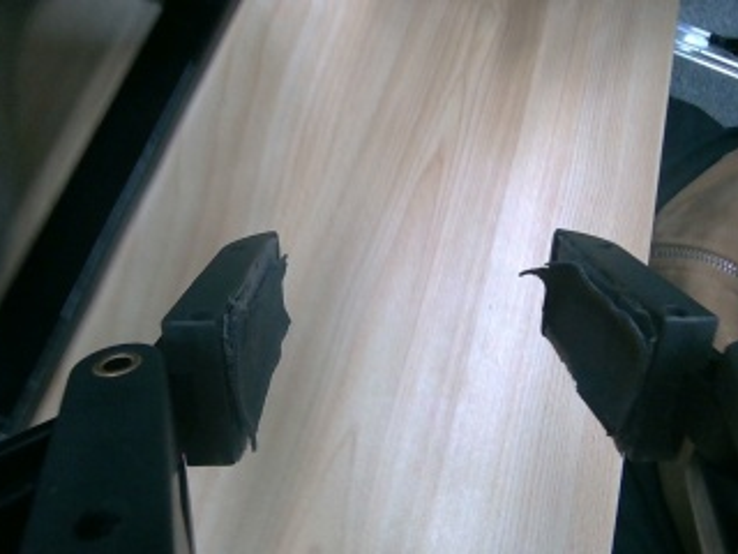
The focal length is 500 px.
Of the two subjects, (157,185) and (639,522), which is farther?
(639,522)

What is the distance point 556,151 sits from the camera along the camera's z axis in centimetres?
26.6

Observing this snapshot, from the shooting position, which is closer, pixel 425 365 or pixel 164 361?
pixel 164 361

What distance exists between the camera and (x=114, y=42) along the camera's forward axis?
0.203m

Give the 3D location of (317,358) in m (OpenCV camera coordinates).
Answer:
(-0.022, 0.036, 0.219)

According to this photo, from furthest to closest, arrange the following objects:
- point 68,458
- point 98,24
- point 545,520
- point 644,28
point 644,28 > point 545,520 > point 98,24 > point 68,458

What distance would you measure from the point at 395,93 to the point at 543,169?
0.088m

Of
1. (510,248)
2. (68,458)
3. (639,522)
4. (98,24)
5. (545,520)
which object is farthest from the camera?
(639,522)

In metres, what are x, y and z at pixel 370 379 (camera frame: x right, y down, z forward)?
(0.001, 0.045, 0.220)

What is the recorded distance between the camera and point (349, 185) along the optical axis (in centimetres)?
24.4

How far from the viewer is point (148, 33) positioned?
230 mm

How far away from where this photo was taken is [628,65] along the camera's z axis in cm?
29.0

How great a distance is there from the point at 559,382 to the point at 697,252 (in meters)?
0.126

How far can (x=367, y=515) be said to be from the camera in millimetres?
206

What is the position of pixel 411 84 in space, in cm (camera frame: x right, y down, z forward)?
(2.3, -10.3, 26.6)

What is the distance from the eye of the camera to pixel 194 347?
0.248 feet

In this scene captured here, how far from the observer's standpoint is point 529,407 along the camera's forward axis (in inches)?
8.95

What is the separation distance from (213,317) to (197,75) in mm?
210

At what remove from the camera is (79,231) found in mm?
213

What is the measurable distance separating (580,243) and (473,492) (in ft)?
0.498

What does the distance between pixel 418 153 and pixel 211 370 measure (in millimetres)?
201

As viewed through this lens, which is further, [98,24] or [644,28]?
[644,28]

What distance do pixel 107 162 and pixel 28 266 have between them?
0.053m
